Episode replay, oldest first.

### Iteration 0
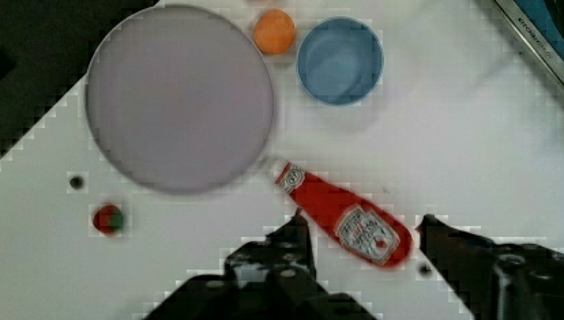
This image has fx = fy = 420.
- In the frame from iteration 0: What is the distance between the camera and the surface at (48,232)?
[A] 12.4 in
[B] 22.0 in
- B

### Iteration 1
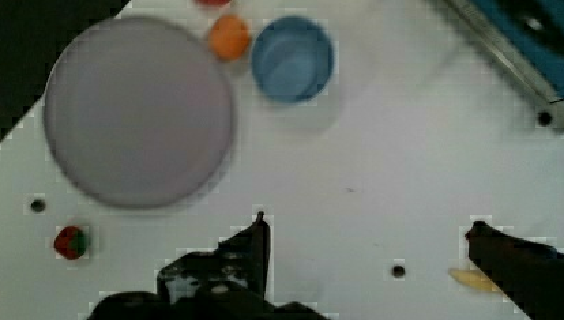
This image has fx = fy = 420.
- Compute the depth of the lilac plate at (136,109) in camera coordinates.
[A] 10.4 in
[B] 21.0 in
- B
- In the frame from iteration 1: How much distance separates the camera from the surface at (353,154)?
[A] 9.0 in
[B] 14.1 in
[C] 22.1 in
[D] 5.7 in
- C
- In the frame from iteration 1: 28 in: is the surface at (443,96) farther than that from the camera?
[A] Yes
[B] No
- B
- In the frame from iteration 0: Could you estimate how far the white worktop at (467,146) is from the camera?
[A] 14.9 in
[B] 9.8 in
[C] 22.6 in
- C
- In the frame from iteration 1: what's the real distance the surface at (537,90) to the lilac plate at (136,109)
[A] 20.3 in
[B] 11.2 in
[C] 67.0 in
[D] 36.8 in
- A
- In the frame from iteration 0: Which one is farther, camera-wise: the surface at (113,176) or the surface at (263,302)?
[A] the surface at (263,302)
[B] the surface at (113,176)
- B
